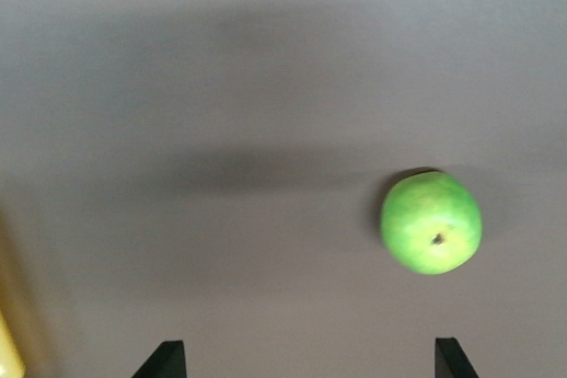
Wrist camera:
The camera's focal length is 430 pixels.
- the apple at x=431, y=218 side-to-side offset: 8.1 centimeters right
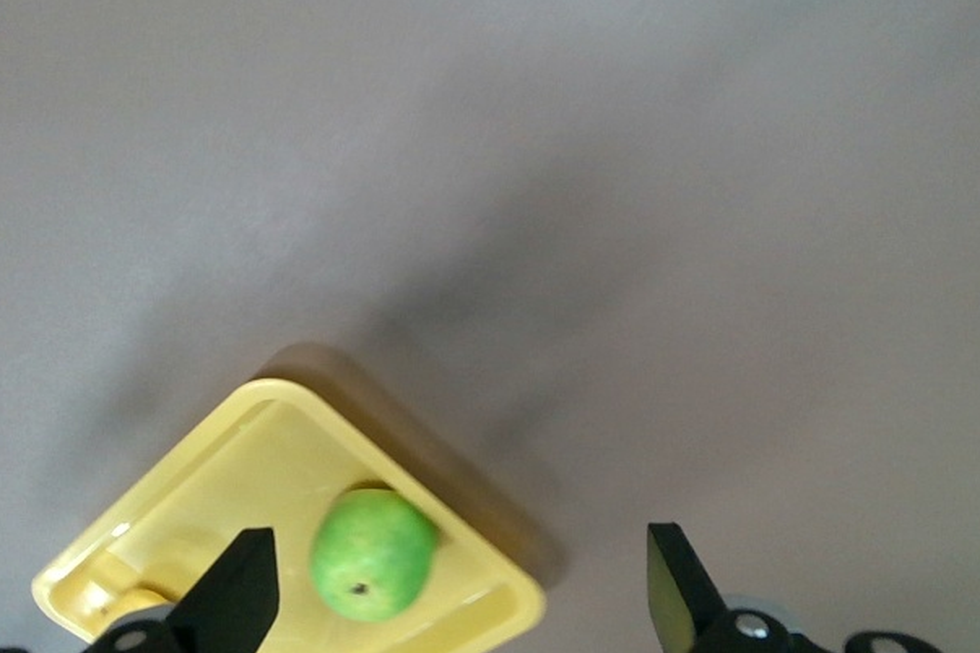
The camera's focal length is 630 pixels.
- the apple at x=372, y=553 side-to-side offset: 6.9 centimeters left
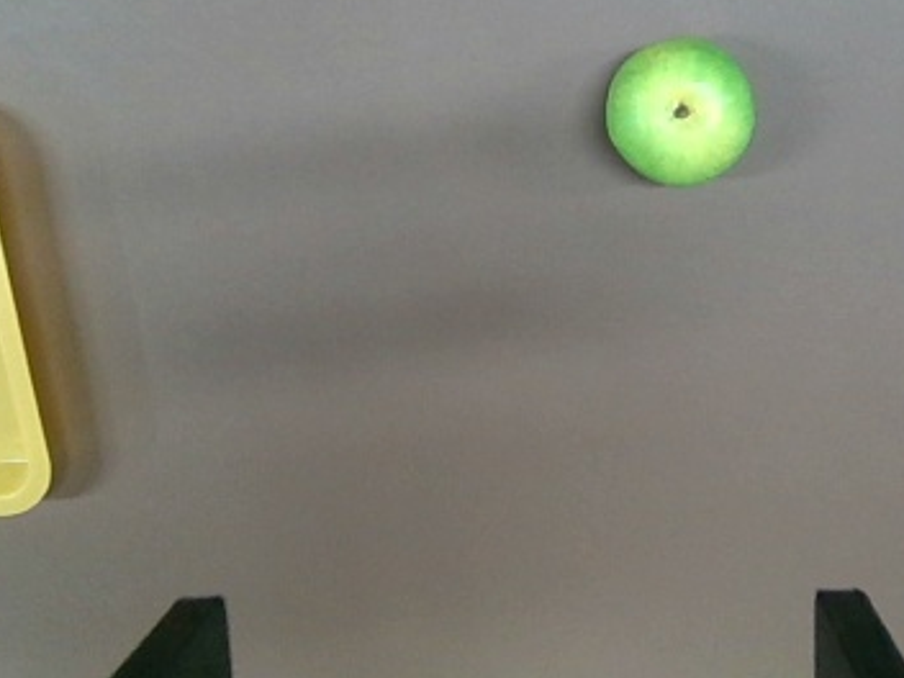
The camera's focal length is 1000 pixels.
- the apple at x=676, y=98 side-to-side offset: 5.9 centimeters right
